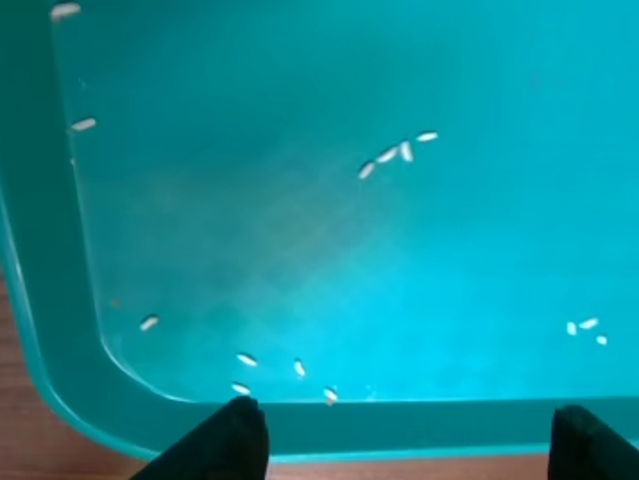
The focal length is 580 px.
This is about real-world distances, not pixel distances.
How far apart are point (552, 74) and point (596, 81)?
0.53 inches

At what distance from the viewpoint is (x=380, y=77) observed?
0.484ft

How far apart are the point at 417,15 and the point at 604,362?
0.501 ft

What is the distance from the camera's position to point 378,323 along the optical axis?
0.640 ft

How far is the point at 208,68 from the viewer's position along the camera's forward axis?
14.6 centimetres

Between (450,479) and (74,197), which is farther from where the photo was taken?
(450,479)

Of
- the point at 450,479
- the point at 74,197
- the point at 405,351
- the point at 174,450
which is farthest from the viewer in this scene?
the point at 450,479

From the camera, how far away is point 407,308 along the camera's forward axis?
0.192 meters

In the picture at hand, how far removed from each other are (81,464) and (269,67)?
174 millimetres

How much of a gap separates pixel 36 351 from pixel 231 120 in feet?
0.283

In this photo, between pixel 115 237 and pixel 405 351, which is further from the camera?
pixel 405 351

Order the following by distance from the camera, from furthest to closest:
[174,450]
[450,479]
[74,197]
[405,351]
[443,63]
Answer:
1. [450,479]
2. [405,351]
3. [74,197]
4. [443,63]
5. [174,450]

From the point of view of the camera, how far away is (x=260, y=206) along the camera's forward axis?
0.553 feet

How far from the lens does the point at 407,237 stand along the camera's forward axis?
17.6cm

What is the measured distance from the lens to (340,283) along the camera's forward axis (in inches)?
7.28

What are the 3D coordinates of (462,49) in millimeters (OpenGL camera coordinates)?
(36, 49, -143)

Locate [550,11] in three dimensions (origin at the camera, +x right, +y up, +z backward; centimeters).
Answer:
(5.8, 5.8, -13.7)

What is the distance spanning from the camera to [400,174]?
0.163 metres

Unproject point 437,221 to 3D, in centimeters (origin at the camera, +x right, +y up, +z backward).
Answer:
(3.6, 0.6, -17.3)

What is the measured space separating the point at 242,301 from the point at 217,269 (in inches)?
0.56

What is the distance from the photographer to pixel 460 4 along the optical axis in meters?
0.137
